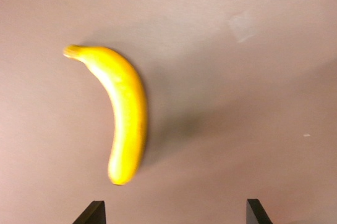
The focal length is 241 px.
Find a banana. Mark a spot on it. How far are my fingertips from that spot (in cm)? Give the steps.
Where the fingertips would meet: at (177, 205), depth ~ 16.4 cm
Banana: at (121, 112), depth ~ 28.8 cm
Ahead = object depth - fingertip depth = 28.8 - 16.4 = 12.4 cm
Right of the fingertips ~ -7.5 cm
Down from the fingertips ~ -6.5 cm
Distance = sqrt(ahead**2 + right**2 + down**2) = sqrt(12.4**2 + (-7.5)**2 + (-6.5)**2) = 15.9 cm
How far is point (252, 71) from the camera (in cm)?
29.7
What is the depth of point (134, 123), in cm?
29.1
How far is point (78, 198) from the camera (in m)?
0.371
